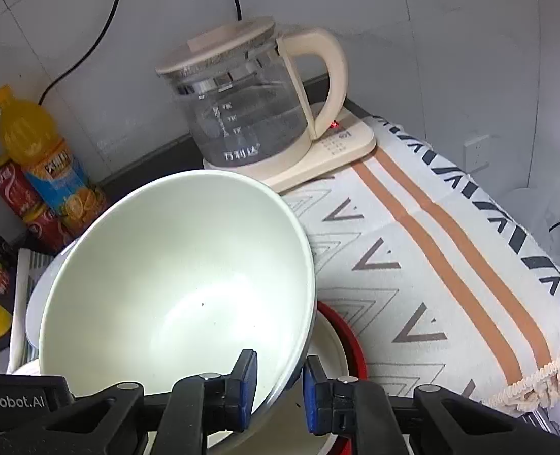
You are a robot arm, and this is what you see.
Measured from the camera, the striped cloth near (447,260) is 12.4 inches away.
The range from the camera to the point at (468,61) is 25.2 inches.
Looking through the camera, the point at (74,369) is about 6.1 inches away.
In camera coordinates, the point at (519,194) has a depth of 33.5 inches.
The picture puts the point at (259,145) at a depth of 16.2 inches.
